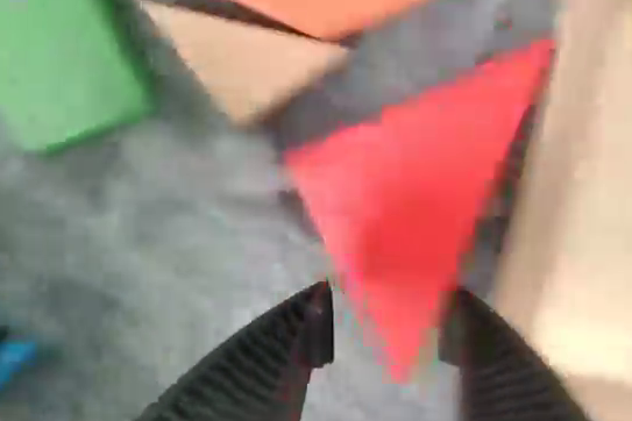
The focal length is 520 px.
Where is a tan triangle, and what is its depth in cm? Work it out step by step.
Location: (248, 65)
Edges: (224, 109), (244, 23)
Size in the image = sqrt((244 - 224)^2 + (109 - 23)^2) = 88 px
True size: about 2.0 cm
Depth = focal length * true size / size in the image = 520 * 2.0 / 88 = 11.8 cm
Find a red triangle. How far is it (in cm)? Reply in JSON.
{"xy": [395, 187], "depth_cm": 12.3}
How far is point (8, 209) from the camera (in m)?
0.144
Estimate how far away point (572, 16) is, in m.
0.115
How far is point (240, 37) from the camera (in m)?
0.119
